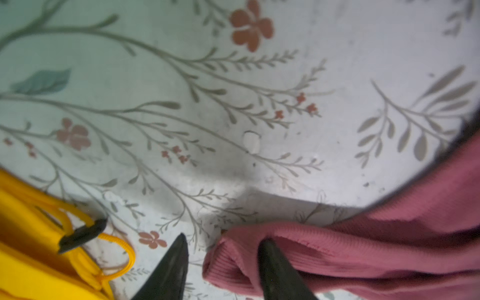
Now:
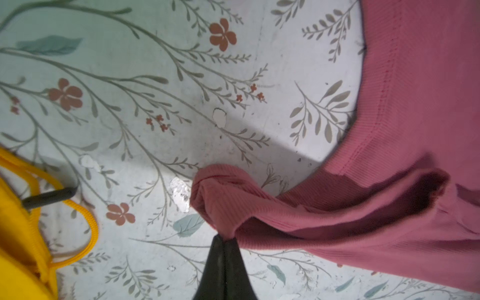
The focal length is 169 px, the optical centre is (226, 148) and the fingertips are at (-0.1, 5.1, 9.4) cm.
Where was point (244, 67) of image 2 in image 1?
[286, 70]
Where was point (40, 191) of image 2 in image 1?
[73, 229]
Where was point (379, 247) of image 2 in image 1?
out of view
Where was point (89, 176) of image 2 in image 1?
[116, 209]
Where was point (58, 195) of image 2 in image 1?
[89, 234]
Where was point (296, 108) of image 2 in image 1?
[369, 118]
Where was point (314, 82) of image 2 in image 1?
[406, 77]
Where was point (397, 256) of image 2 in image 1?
out of view
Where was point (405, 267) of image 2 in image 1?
out of view
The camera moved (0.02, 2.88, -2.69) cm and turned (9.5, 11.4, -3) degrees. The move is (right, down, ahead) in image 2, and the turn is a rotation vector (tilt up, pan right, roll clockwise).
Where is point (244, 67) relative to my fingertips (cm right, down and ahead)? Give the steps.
Same point in image 1: (286, 70)
Lens distortion: small
With the camera's turn undone = (286, 70) rotated by (-9.5, -11.4, 3) degrees = (251, 107)
Shift in y = 107 − 67 = 40 px
Pixels from centre = 107 − 148 = -41 px
Depth = (focal length × move down − pixels from centre × move ahead) ÷ shift = (169 × 2.88 − (-41) × (-2.69)) ÷ 40 = (486.72 − 110.29) ÷ 40 = 376.43 ÷ 40 = 9.4 cm
Right of the camera ≈ 1.0 cm
Down from the camera ≈ -4.3 cm
From the fingertips = (right, down, depth) − fingertips = (1.0, -4.3, 9.4) − (-0.1, 5.1, 9.4) = (1.1, -9.4, 0.0) cm
Between the fingers? no
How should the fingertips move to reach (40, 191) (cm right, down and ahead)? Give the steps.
Same point in image 1: (73, 229)
Lens distortion: small
With the camera's turn undone = (73, 229) rotated by (-9.5, -11.4, 3) degrees = (-36, 283)
Shift in y = 283 − 191 = 92 px
Pixels from centre = 283 − 148 = 135 px
Depth = (focal length × move down − pixels from centre × move ahead) ÷ shift = (169 × 2.88 − 135 × (-2.69)) ÷ 92 = (486.72 − (-363.15)) ÷ 92 = 849.87 ÷ 92 = 9.2 cm
Right of the camera ≈ -10.2 cm
Down from the camera ≈ 2.2 cm
From the fingertips = (right, down, depth) − fingertips = (-10.2, 2.2, 9.2) − (-0.1, 5.1, 9.4) = (-10.1, -2.9, -0.2) cm
Between the fingers? no
